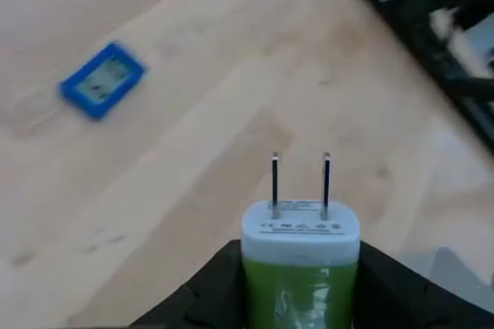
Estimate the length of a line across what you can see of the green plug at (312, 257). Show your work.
Real size ≈ 2.9 cm
Opposite edges: (242, 257), (358, 257)
Apparent size = 358 - 242 = 116 px
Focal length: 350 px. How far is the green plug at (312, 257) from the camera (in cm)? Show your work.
Depth = focal length * real size / apparent size = 350 * 2.9 / 116 = 8.8 cm
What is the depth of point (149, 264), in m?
0.269
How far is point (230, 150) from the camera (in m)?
0.331
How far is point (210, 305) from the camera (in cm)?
6.5
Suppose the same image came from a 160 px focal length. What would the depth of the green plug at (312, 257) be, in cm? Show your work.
Depth = focal length * real size / apparent size = 160 * 2.9 / 116 = 4.0 cm
